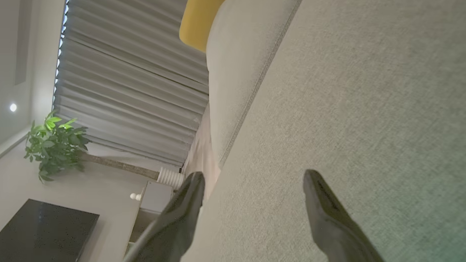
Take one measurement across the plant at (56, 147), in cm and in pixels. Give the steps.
Real size ≈ 71.3 cm
Edge pixels: (46, 116), (64, 170)
Size in pixels = sqrt((64 - 46)^2 + (170 - 116)^2) = 57 px
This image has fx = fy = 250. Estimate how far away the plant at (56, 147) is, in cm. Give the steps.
Depth = focal length * real size / size in pixels = 250 * 71.3 / 57 = 312.7 cm
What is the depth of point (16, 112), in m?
3.208
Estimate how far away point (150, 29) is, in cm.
331.1
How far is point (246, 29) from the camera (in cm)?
72.1
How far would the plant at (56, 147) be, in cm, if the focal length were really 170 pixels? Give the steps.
Depth = focal length * real size / size in pixels = 170 * 71.3 / 57 = 212.6 cm
